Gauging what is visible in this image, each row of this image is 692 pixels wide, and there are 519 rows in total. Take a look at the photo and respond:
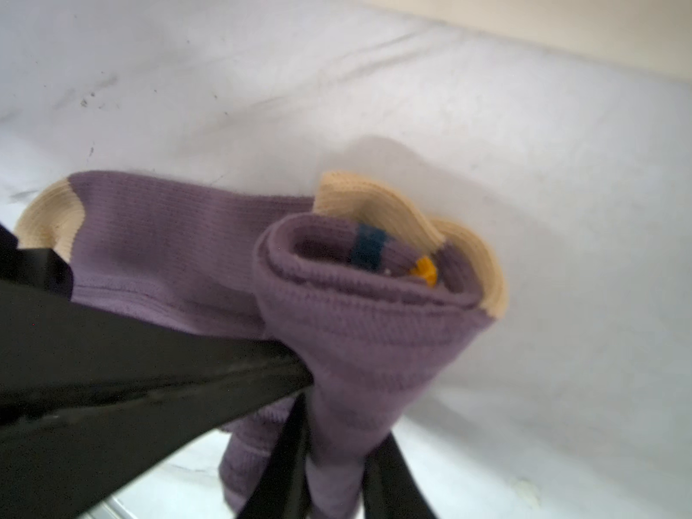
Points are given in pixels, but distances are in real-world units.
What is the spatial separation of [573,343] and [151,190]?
0.146 m

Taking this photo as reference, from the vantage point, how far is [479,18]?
2.67 inches

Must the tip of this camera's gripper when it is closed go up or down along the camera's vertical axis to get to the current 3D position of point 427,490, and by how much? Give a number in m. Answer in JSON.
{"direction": "down", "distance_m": 0.030}

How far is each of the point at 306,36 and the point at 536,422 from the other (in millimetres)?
125

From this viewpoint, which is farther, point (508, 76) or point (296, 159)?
point (296, 159)

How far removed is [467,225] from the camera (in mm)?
81

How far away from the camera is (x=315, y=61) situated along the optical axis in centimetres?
8.2

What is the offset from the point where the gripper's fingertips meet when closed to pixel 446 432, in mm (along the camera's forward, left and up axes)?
(4, -38, -7)

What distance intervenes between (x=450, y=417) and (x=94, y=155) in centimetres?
17.0

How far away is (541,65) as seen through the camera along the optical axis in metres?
0.067

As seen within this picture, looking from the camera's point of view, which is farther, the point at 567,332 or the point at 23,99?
the point at 23,99

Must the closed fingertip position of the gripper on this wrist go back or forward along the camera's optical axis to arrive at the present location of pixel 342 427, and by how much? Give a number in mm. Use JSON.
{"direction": "back", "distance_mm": 23}

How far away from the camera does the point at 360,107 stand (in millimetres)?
81

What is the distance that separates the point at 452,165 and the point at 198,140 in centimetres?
8.7

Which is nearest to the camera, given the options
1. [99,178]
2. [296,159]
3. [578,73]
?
[578,73]

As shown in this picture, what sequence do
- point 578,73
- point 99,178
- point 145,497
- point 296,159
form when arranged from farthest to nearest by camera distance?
point 145,497 → point 99,178 → point 296,159 → point 578,73

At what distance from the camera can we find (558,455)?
3.53 inches

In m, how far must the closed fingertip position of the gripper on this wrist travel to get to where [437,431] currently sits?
0.037

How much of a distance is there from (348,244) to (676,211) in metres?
0.074

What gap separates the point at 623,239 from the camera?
0.233 ft

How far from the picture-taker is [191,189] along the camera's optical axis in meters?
0.105

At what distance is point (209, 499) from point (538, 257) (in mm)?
184

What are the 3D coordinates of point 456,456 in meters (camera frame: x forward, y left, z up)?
(0.101, -0.037, -0.061)

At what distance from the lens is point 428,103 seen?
0.249 ft

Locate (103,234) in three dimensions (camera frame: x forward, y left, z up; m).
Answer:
(0.115, 0.100, 0.010)

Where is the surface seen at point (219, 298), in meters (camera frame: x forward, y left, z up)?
(0.106, 0.047, -0.013)

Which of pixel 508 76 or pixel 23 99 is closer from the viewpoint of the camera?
pixel 508 76
